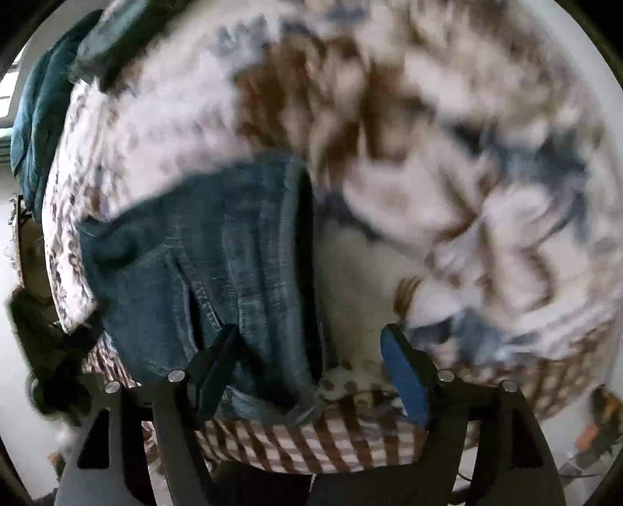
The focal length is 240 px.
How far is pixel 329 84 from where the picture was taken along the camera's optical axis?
0.13m

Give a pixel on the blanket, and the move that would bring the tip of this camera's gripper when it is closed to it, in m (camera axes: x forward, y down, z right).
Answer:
[428,136], offset (-0.008, -0.119, 0.077)

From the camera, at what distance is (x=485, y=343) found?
12.9 centimetres

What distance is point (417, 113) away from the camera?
0.12 metres

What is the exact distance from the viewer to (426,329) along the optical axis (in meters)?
0.14

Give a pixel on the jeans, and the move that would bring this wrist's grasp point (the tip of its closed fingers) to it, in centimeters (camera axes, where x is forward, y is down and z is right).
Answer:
(214,253), offset (-0.3, -4.3, -5.3)

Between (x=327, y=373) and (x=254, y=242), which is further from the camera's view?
(x=327, y=373)

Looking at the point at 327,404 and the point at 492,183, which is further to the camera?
the point at 327,404

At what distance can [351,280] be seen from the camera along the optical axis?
15.5 centimetres

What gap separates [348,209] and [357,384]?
13.0 centimetres

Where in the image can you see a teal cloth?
[39,97]

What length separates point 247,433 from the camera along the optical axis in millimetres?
216

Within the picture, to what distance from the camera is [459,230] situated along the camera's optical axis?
4.98 inches

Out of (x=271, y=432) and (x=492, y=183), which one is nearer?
(x=492, y=183)

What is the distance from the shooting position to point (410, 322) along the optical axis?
0.479 feet

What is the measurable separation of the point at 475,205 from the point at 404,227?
0.05 meters

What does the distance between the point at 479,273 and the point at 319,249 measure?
110 millimetres

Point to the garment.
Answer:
[113, 42]

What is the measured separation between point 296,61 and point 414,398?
0.22 m

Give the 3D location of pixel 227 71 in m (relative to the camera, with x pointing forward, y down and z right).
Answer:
(0.148, -0.170, -0.069)

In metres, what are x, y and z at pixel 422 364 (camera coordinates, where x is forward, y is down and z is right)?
(0.075, 0.036, 0.043)
